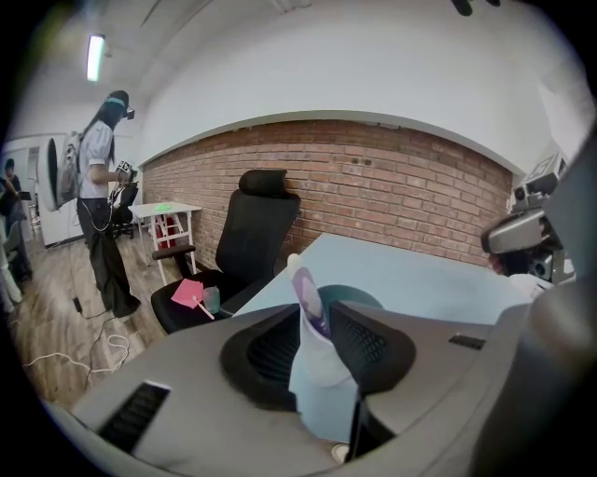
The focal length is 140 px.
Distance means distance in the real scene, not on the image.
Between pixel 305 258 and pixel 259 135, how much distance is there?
2.974ft

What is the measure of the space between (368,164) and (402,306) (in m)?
0.68

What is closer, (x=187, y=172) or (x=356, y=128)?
(x=356, y=128)

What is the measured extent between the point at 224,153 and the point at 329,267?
1179 mm

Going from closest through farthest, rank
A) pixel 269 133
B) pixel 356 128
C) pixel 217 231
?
pixel 356 128
pixel 269 133
pixel 217 231

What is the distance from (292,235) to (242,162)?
2.136 feet

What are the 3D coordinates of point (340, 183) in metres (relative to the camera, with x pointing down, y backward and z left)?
(-0.292, -0.740, -0.206)

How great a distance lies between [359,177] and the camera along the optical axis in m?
0.70

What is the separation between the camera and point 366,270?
1.480 feet

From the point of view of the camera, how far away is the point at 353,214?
0.75 m

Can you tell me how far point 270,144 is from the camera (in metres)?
0.82

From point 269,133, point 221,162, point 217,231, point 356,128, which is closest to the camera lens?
point 356,128

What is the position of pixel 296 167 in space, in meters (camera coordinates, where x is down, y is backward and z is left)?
(-0.415, -0.802, 0.046)

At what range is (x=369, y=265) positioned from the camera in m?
0.48

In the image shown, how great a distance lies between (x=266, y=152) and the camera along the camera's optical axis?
841 mm

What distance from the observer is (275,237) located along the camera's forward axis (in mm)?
728

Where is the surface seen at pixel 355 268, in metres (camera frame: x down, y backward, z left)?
(0.114, -0.458, -0.178)

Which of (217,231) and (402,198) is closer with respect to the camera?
(402,198)

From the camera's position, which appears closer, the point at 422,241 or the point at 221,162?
the point at 422,241

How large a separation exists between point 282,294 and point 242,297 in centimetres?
21.2

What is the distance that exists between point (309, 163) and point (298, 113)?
28.9cm

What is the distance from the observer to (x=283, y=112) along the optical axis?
62.0 cm

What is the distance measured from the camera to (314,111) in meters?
0.58
